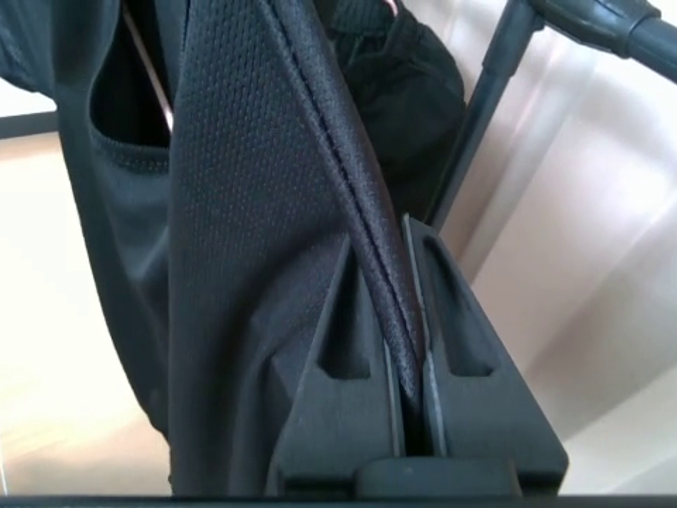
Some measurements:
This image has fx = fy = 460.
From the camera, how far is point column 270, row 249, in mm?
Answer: 134 millimeters
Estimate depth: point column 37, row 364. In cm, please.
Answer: 116.3 centimeters
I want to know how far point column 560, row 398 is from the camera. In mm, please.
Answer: 633 millimeters
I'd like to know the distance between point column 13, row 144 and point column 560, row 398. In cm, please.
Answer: 184.4 centimeters
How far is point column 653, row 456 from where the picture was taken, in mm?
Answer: 563 millimeters
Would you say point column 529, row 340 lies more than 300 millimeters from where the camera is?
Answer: yes
